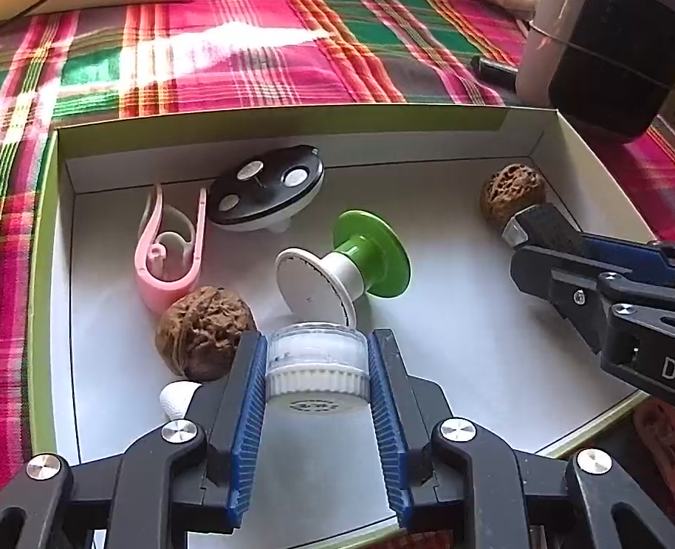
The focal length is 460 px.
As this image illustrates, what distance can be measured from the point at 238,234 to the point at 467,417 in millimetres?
106

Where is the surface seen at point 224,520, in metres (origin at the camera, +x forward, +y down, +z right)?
(0.068, 0.042, -0.018)

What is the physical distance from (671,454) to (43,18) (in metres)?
0.439

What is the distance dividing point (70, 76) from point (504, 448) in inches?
10.20

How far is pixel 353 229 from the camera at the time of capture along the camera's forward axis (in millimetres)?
147

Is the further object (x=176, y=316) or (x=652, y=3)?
(x=652, y=3)

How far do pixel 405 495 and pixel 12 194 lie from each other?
0.182 metres

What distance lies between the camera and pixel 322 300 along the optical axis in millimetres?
134

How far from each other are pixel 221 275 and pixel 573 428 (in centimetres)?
14.4

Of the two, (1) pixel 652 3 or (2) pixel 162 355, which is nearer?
(2) pixel 162 355

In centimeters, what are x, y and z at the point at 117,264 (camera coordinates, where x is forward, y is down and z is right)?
(14.8, -0.2, -7.8)

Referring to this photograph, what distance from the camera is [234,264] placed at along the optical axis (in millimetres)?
160

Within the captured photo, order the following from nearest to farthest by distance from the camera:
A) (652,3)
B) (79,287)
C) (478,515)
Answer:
(478,515) < (79,287) < (652,3)

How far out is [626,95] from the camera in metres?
0.240

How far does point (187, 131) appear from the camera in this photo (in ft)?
0.510

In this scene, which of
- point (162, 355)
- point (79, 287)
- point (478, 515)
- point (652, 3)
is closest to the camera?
point (478, 515)

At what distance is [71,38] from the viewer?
22.5 centimetres

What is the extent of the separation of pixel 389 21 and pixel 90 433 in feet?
1.114

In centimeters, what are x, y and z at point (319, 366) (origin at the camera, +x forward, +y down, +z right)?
(10.7, 2.2, -0.4)

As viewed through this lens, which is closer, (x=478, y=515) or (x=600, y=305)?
(x=478, y=515)

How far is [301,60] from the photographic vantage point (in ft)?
0.809

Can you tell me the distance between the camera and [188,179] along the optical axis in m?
0.174

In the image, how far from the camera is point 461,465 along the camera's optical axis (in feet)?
0.247
